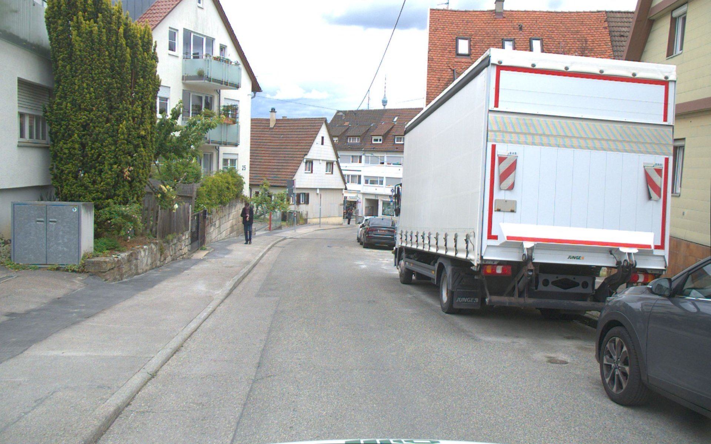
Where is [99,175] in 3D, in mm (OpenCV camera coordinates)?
(-5327, -834, 12176)

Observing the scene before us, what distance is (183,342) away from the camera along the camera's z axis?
6.96 meters

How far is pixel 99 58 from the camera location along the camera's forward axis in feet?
38.9

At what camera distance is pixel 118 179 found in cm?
1232

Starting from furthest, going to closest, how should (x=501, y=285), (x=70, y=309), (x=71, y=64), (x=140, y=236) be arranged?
(x=140, y=236)
(x=71, y=64)
(x=70, y=309)
(x=501, y=285)

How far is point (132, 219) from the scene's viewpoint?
12677mm

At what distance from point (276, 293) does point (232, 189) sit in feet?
53.1

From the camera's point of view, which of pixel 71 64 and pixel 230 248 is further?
pixel 230 248

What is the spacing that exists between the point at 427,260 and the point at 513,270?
5005mm

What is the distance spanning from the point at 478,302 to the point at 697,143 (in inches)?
249

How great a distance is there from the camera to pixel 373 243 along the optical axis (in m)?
28.6

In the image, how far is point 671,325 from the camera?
4.60 m

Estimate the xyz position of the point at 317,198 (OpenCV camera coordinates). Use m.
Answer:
(-4.34, -1.89, 59.92)

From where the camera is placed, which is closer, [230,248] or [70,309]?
[70,309]

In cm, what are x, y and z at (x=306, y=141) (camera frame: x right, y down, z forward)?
(-531, -718, 5838)

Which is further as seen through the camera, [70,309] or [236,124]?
[236,124]

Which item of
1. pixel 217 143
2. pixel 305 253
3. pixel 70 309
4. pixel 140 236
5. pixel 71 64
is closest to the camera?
pixel 70 309

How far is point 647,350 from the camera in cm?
489

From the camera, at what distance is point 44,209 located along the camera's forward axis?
1055 cm

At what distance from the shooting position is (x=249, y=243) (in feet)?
84.7

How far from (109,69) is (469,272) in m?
8.07

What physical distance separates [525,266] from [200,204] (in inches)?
645

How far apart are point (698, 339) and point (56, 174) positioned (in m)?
12.1
